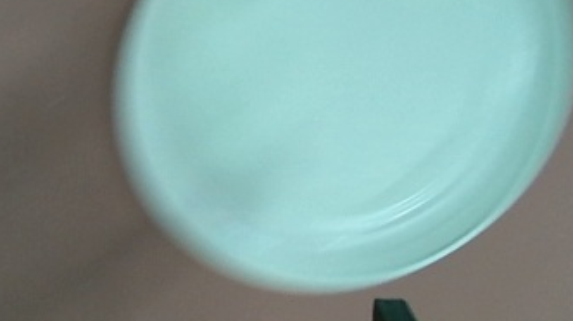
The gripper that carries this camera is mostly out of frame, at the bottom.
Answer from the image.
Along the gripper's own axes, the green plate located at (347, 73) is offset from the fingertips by seven centimetres right, five centimetres up and fifteen centimetres forward.
